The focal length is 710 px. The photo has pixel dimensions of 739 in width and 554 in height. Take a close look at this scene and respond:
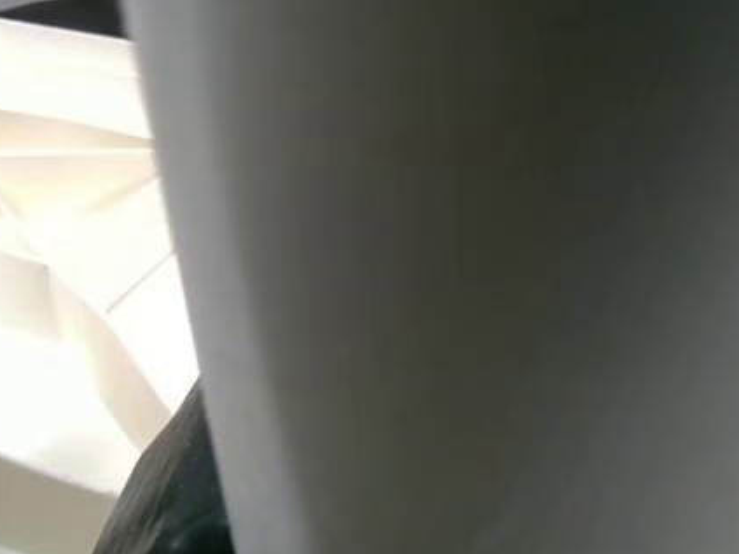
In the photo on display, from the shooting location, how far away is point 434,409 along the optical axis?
5.5 cm

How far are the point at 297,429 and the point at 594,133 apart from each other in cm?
3.3

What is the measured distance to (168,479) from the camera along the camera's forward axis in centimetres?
6.6

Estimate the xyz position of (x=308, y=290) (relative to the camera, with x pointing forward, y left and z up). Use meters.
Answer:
(0.054, 0.005, -0.001)

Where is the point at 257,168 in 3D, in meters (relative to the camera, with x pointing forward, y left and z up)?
(0.053, 0.008, 0.008)

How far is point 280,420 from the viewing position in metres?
0.060

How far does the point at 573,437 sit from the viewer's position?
5.4 cm

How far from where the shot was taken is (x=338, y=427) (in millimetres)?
58

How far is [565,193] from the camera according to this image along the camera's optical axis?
46 millimetres

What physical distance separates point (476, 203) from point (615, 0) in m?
0.015

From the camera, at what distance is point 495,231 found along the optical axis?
48 millimetres

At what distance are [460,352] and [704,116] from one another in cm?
2.3

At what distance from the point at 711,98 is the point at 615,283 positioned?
0.014 metres

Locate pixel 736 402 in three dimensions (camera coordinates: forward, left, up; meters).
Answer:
(0.054, -0.028, -0.010)

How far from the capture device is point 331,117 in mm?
49

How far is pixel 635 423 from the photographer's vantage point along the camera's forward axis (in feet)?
0.176

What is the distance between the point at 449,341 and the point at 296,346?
0.50 inches
